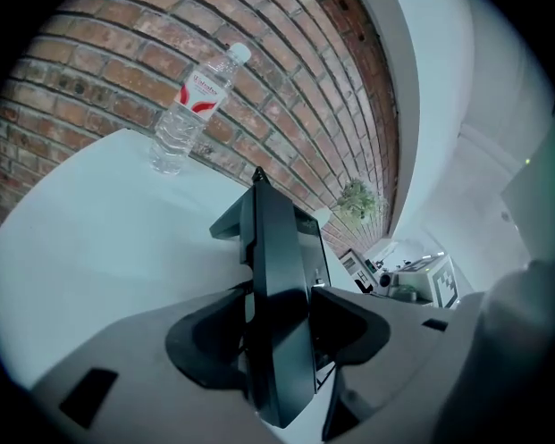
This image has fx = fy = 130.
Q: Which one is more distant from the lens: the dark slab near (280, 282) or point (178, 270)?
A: point (178, 270)
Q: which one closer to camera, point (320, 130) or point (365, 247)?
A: point (320, 130)
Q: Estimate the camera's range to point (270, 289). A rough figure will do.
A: 92 mm
